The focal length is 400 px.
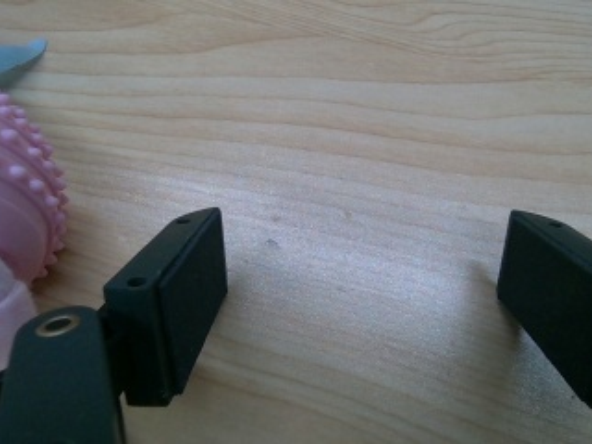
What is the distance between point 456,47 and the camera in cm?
14.2

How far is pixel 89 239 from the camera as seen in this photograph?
0.115 meters

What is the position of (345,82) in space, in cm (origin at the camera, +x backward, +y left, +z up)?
(-13.7, -1.7, 4.8)

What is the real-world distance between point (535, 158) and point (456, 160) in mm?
25

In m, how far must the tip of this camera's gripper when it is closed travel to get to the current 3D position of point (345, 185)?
0.018

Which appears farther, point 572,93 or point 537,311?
point 572,93

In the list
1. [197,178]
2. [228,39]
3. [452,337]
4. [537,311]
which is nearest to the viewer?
[537,311]

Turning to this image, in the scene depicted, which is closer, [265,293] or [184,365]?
[184,365]

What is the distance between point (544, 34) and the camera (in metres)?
0.143

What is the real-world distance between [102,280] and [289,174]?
5.7cm

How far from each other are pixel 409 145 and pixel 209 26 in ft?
0.297

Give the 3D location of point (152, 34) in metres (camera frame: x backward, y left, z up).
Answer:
(-0.155, 0.053, 0.070)

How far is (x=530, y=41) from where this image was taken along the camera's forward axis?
141 mm

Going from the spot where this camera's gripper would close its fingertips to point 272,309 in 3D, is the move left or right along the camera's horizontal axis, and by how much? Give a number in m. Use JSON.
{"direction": "left", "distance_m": 0.024}

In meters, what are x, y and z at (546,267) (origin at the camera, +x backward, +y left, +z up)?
(-0.069, -0.045, -0.008)

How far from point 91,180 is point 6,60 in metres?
0.063

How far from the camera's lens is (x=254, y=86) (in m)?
0.138

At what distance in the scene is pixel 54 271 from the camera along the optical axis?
11.1 centimetres

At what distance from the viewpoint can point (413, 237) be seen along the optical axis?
0.107 meters

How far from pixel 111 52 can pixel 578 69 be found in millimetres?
167

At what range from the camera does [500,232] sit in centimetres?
10.6

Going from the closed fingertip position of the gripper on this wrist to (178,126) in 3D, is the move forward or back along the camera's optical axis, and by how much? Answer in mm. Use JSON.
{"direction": "forward", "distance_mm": 21}

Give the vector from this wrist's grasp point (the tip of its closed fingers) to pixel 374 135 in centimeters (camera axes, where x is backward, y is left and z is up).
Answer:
(-1.3, -0.6, 3.3)

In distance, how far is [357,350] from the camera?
0.094 meters

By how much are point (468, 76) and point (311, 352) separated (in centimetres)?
10.6

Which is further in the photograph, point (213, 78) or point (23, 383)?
point (213, 78)

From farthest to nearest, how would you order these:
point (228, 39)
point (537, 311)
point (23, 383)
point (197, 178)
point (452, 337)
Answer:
point (228, 39) > point (197, 178) > point (452, 337) > point (537, 311) > point (23, 383)
